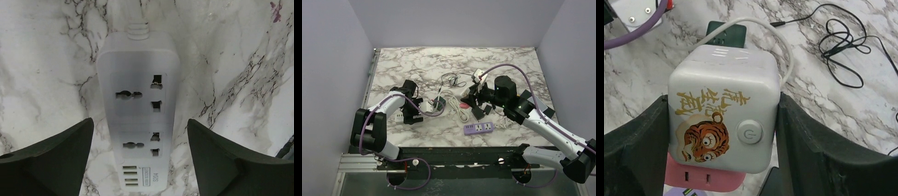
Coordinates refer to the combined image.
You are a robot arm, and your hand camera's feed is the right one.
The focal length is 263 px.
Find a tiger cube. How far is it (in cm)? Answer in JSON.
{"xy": [724, 95], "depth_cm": 12.9}
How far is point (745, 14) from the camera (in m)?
0.464
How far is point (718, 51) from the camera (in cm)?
16.1
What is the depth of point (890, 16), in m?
0.472
